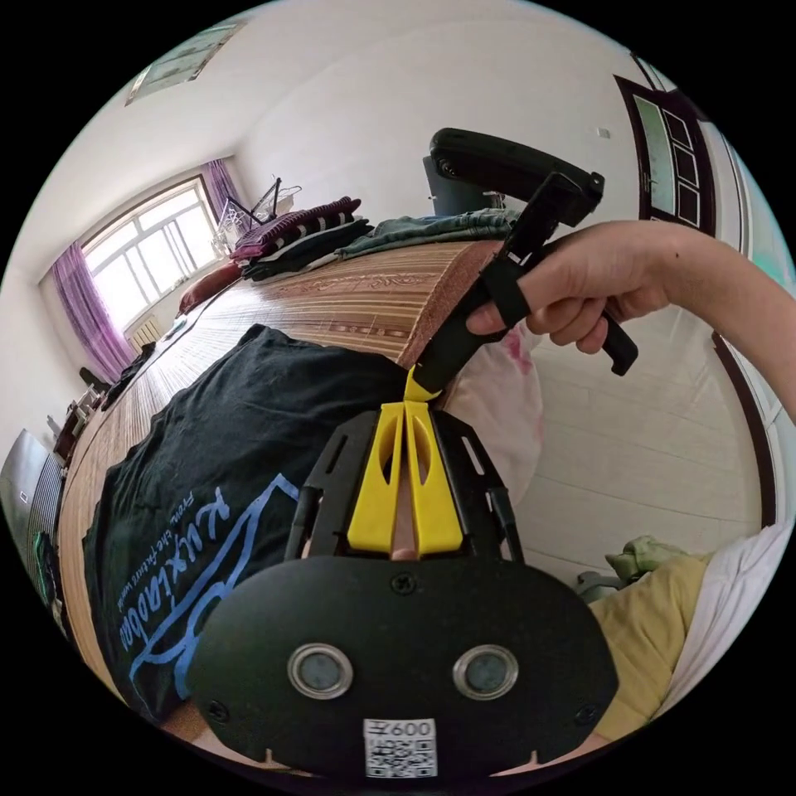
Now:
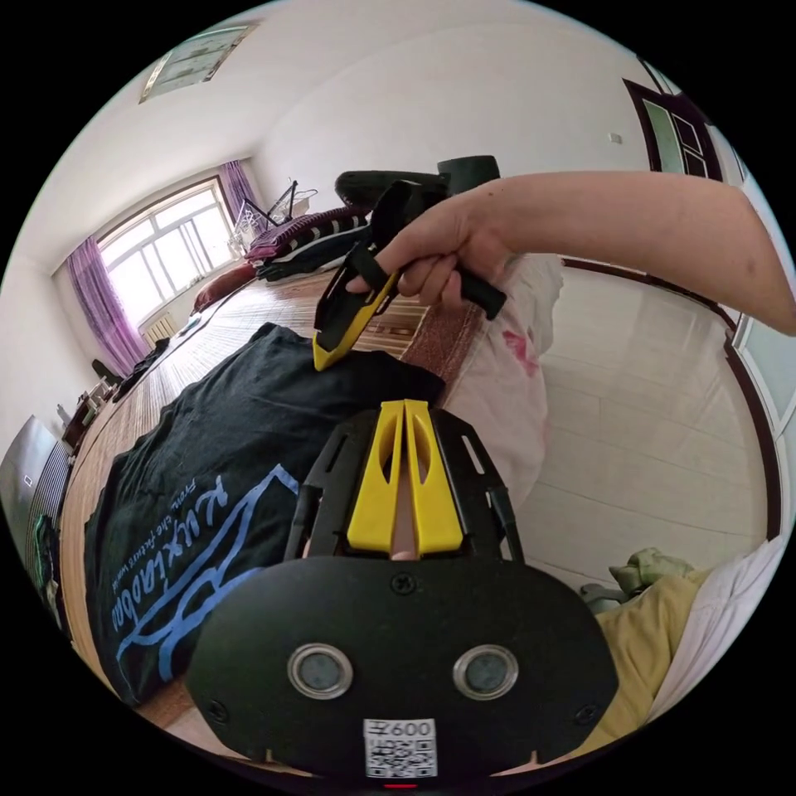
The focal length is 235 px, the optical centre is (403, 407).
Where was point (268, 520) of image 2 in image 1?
[274, 532]
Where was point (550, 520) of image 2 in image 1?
[544, 511]
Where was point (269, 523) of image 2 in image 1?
[275, 535]
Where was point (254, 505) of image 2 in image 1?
[258, 517]
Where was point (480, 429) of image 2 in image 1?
[479, 429]
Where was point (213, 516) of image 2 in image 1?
[216, 530]
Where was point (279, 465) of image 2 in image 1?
[280, 475]
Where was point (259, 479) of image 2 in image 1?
[260, 490]
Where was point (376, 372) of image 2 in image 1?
[372, 376]
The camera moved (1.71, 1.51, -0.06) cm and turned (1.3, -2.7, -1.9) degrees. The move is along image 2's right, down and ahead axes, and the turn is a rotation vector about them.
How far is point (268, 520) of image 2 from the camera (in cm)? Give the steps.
Same point in image 1: (274, 532)
Lens distortion: too large to triangulate
Depth by eye ~ 27.4 cm
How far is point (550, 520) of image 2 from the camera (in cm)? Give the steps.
Same point in image 1: (544, 511)
Lens distortion: too large to triangulate
Depth by eye ~ 119.2 cm
